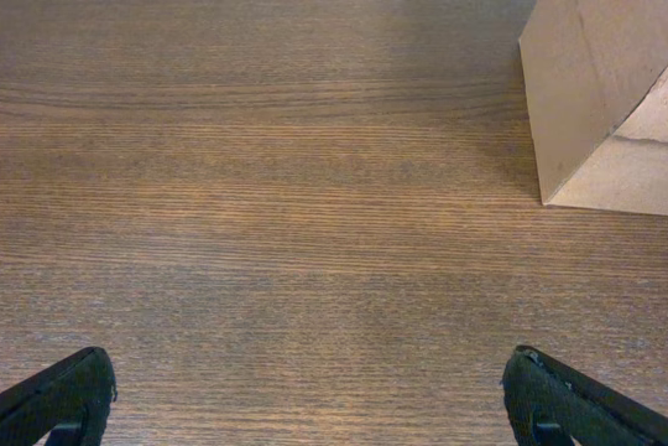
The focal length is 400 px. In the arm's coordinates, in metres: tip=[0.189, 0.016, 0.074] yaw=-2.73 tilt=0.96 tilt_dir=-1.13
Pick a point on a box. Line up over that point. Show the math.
Box: at (614, 51)
Where the gripper would land: (320, 401)
Offset right in the image ~ 0.121 m
Offset up in the image ~ 0.123 m
Image right, in the arm's axes = (cos(yaw), sin(yaw)) = (cos(-2.73), sin(-2.73)) = (-0.916, -0.400)
Image up, in the arm's axes = (-sin(yaw), cos(yaw)) = (0.400, -0.916)
Move = offset right * image right + offset up * image up = 0.121 * (-0.916, -0.400) + 0.123 * (0.400, -0.916) = (-0.062, -0.161) m
Goal = tip + move = (0.189, 0.016) + (-0.062, -0.161) = (0.127, -0.145) m
Distance to move = sqrt((-0.062)**2 + (-0.161)**2) = 0.173 m
Lined up already (within 0.02 m)? 0.173 >= 0.02, so no
